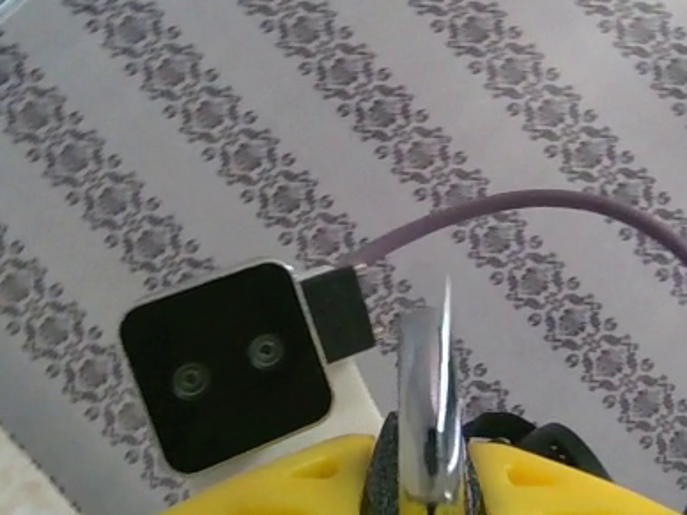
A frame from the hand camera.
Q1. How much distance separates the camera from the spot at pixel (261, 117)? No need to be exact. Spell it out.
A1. Seventy-four centimetres.

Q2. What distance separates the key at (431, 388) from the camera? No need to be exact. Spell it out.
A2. Seven centimetres.

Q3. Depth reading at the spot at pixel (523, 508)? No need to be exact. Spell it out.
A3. Seven centimetres.

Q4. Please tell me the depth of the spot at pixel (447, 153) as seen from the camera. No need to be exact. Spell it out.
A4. Seventy-three centimetres.

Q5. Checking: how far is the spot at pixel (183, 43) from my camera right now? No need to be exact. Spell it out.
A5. Seventy-four centimetres.

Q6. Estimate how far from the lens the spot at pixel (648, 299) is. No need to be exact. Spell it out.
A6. Seventy-two centimetres.

